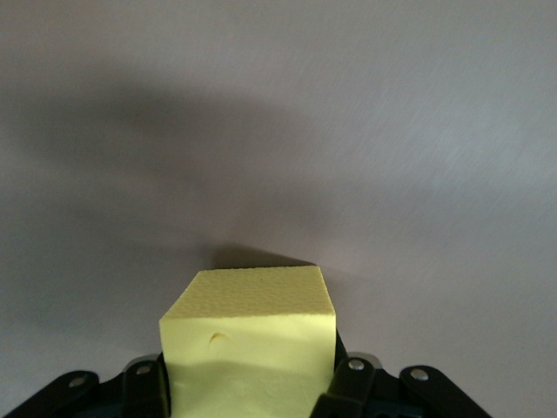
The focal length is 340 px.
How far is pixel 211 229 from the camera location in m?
0.168

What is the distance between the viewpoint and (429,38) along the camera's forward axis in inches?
5.74

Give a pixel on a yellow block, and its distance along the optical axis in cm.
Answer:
[247, 335], 11.0 cm

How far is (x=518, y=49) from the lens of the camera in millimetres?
145

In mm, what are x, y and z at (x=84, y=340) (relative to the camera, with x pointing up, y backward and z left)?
(-71, -182, 107)

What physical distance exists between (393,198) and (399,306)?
58mm

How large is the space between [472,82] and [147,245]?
17.2cm

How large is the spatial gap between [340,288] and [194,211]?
8.4 centimetres

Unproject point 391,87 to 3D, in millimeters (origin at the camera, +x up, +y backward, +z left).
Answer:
(55, -151, -50)

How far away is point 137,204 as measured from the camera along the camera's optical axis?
167 mm

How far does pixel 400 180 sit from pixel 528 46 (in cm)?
7.8

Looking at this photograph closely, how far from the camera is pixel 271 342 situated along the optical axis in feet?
0.363

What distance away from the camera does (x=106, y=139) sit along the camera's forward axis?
0.162 metres

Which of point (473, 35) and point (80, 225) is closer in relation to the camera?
point (473, 35)

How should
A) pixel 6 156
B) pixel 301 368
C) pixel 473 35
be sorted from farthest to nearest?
pixel 6 156, pixel 473 35, pixel 301 368

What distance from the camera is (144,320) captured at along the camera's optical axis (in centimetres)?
17.8

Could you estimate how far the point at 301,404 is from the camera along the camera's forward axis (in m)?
0.115

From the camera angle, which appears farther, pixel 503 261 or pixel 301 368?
pixel 503 261
